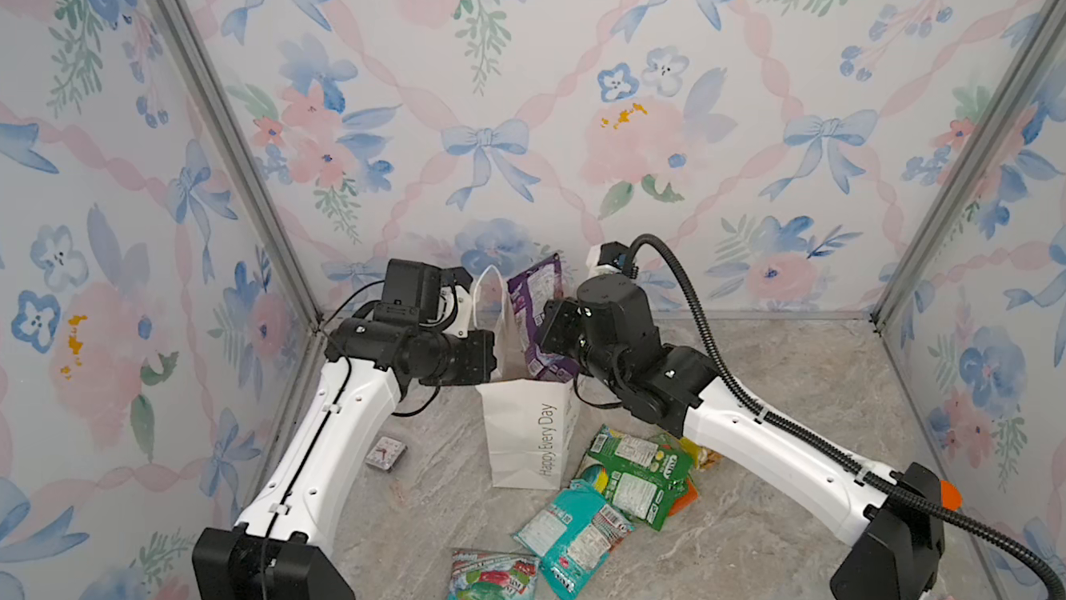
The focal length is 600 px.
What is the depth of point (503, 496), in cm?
97.7
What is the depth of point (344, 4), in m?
0.83
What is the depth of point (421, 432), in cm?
105.3
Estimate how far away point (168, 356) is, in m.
0.82
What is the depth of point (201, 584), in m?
0.44
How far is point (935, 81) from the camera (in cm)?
90.4
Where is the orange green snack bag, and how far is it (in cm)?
(692, 495), 96.0 cm
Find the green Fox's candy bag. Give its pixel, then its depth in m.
(644, 476), 0.946 m
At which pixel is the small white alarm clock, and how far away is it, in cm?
(388, 452), 99.8 cm
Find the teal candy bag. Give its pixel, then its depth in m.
(578, 534), 0.896 m
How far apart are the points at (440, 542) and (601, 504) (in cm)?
25.8
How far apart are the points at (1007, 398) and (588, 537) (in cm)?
68.4
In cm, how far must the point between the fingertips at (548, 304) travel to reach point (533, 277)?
6.1
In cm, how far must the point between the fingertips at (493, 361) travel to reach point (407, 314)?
22.1
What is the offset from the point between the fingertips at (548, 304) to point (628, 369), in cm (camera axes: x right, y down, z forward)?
8.6, 8.9, -18.8
